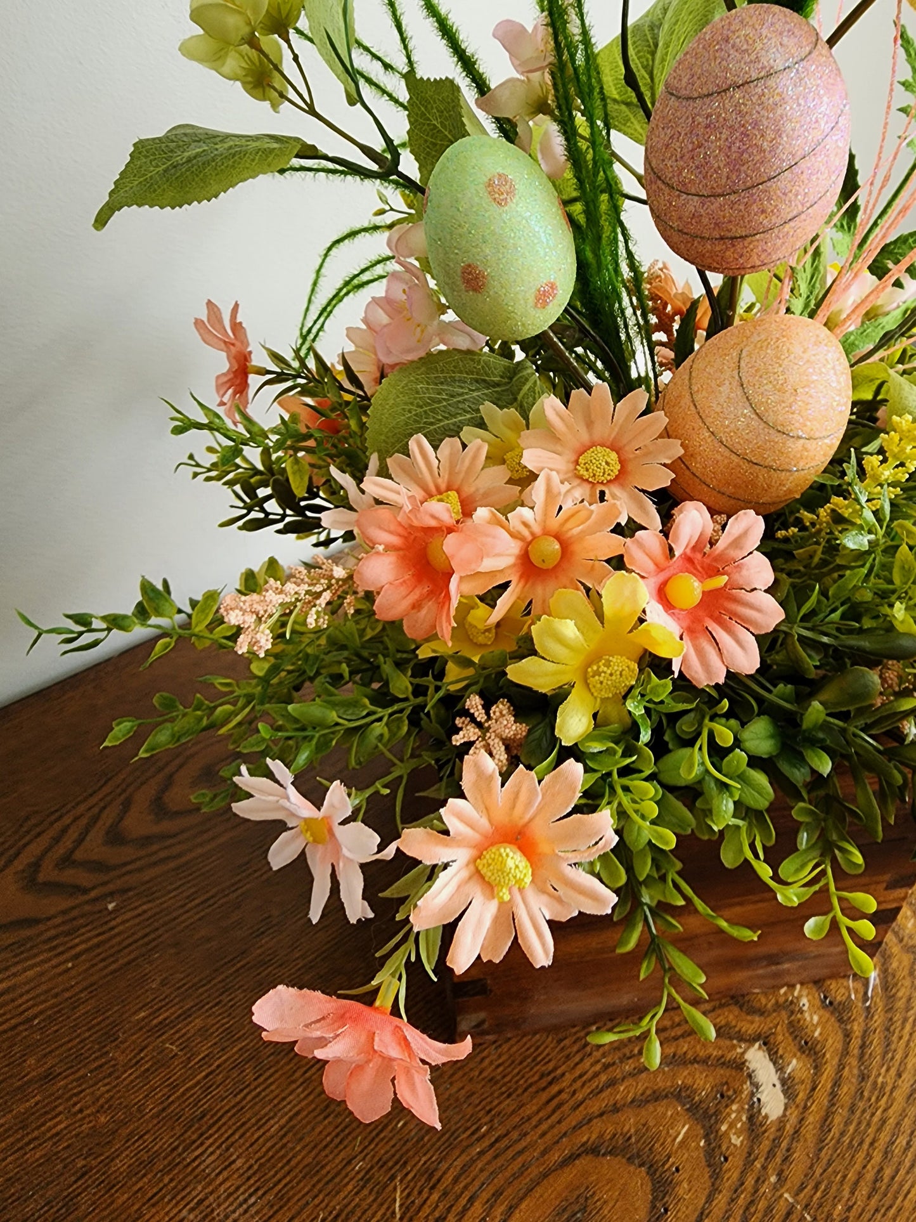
How far does the spot at (x=515, y=96) lie from the point of view of this shot? (Unit: m) Format: JSON Answer: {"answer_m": 0.328}
What's the range from the camera to the pink glitter easter egg at (x=748, y=141)? (Unit: m) Format: JSON Answer: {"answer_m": 0.278}
Estimate how far from the lens the green glitter easter egg at (x=499, y=238) is. (Unit: m) Format: JSON Answer: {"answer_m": 0.285}
Compute the depth of the hydrangea-style leaf at (x=193, y=167) in camera coordinates. (Unit: m) Format: JSON Answer: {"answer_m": 0.307}
Compute the depth of the spot at (x=797, y=110) in camera coordinates. (Unit: m) Format: JSON Answer: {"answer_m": 0.276}
Which is farther from the spot the photo was taken from, the cream filler flower at (x=509, y=862) or the spot at (x=423, y=127)? Format: JSON Answer: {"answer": "spot at (x=423, y=127)"}
